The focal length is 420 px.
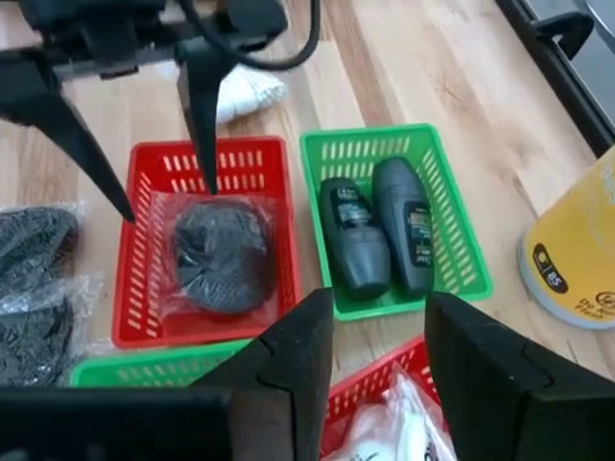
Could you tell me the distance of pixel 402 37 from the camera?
0.475 m

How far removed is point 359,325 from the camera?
317 mm

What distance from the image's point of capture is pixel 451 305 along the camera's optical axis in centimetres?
9.1

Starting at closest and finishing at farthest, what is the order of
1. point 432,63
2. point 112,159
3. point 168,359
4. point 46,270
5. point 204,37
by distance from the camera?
point 204,37 < point 168,359 < point 46,270 < point 112,159 < point 432,63

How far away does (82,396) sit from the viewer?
1.47 inches

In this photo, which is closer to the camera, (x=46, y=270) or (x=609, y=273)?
(x=609, y=273)

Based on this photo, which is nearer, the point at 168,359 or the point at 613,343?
the point at 168,359

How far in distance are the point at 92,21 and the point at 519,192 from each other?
1.164ft

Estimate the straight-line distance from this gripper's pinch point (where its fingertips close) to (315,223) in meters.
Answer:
0.186

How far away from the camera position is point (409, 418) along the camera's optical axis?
204mm

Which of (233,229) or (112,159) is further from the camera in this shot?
(112,159)

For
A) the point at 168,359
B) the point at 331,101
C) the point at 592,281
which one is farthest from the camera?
the point at 331,101

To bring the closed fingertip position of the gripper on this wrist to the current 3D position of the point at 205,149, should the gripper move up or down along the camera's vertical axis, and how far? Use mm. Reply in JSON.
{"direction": "up", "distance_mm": 65}

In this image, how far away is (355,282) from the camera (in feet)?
0.954

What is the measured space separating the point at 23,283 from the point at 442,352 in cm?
31.9

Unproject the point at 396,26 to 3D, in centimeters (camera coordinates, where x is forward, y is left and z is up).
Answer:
(48.3, -10.6, 24.1)

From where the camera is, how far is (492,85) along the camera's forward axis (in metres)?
0.445

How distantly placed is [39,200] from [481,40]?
0.487 m

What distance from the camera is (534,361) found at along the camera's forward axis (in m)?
0.064

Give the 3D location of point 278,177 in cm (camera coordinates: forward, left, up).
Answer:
(32.8, 2.2, 4.1)

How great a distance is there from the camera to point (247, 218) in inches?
13.25

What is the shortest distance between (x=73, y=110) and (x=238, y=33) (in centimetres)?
9.0

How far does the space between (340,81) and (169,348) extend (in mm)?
315

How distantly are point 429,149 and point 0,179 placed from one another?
359 mm

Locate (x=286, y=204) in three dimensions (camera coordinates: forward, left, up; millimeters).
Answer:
(300, 14, 19)

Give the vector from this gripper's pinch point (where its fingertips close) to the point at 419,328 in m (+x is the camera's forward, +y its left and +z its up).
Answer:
(0.209, -0.068, -0.057)

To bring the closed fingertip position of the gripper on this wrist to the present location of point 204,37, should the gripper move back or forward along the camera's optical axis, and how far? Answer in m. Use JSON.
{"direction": "forward", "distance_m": 0.103}
